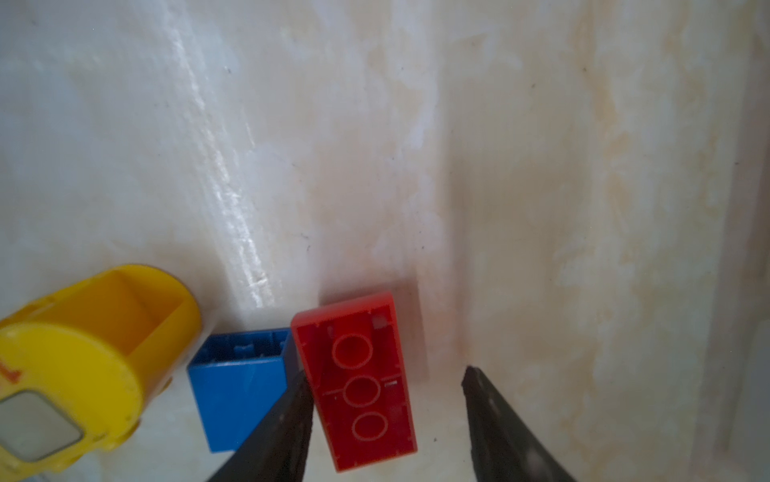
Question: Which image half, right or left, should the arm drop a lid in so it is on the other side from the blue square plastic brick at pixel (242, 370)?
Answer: Right

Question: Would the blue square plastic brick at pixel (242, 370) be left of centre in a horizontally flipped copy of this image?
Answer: No

